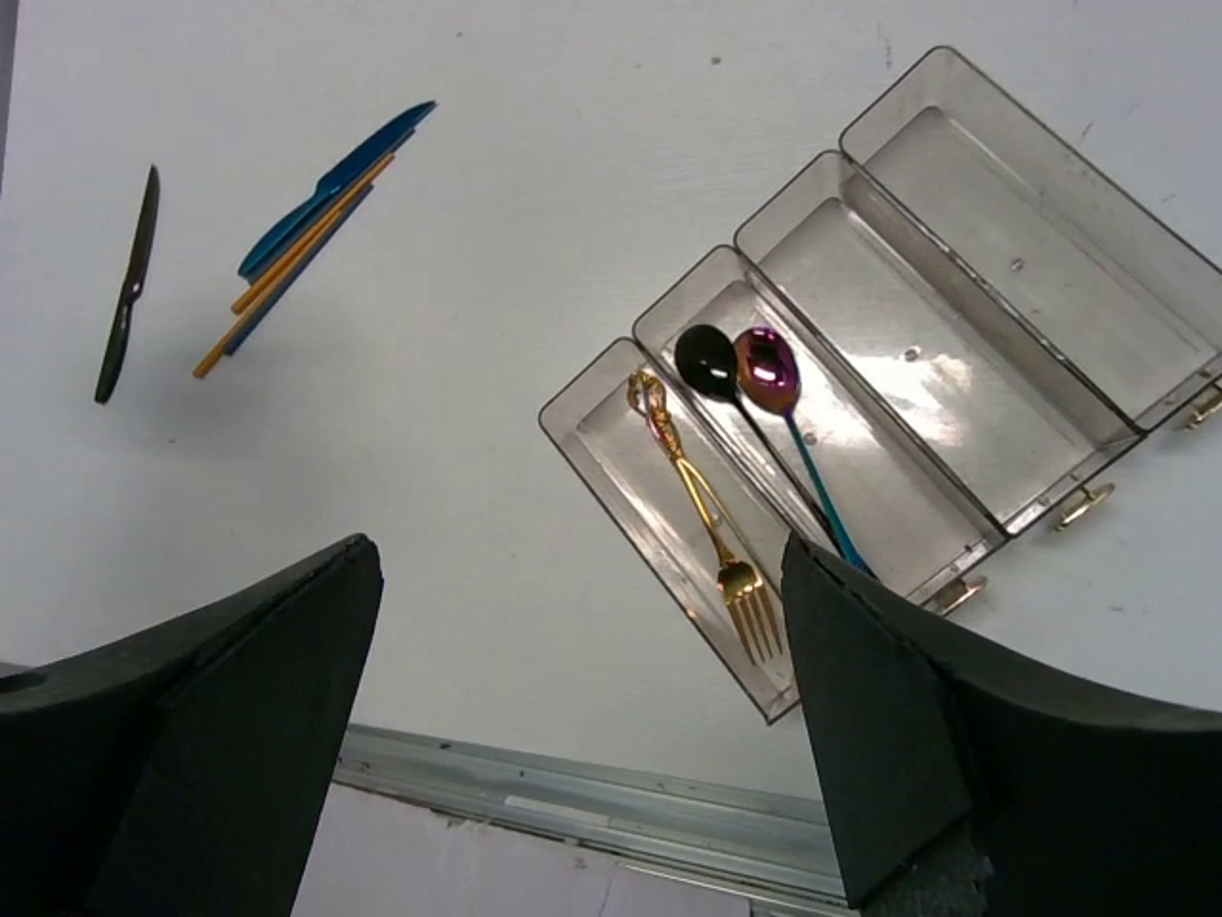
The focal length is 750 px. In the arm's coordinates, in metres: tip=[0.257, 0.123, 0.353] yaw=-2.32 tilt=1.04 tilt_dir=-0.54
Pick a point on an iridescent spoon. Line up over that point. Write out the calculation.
Iridescent spoon: at (770, 381)
Spot straight below the gripper: (780, 556)
Error right in the picture: about -0.002 m
Error up in the picture: about 0.108 m
Picture right, in the arm's axes = (cos(yaw), sin(yaw)) = (cos(-2.32), sin(-2.32)) = (-0.681, -0.732)
Picture up, in the arm's axes = (-sin(yaw), cos(yaw)) = (0.732, -0.681)
Move = error right * picture right + error up * picture up = -0.002 * (-0.681, -0.732) + 0.108 * (0.732, -0.681) = (0.080, -0.072) m
Goal = tip + move = (0.257, 0.123) + (0.080, -0.072) = (0.337, 0.051) m
Length of the move = sqrt(0.080^2 + (-0.072)^2) = 0.108 m
Lined up already (within 0.02 m)? 0.108 >= 0.02, so no
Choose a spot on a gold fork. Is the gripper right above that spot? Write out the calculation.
Gold fork: at (745, 593)
Spot straight below the gripper: (780, 556)
Error right in the picture: about -0.022 m
Error up in the picture: about -0.023 m
Picture right, in the arm's axes = (cos(yaw), sin(yaw)) = (cos(-2.32), sin(-2.32)) = (-0.681, -0.732)
Picture up, in the arm's axes = (-sin(yaw), cos(yaw)) = (0.732, -0.681)
Move = error right * picture right + error up * picture up = -0.022 * (-0.681, -0.732) + (-0.023) * (0.732, -0.681) = (-0.002, 0.032) m
Goal = tip + move = (0.257, 0.123) + (-0.002, 0.032) = (0.255, 0.155) m
Length of the move = sqrt((-0.002)^2 + 0.032^2) = 0.032 m
Lined up (within 0.02 m)? 0.032 >= 0.02, so no
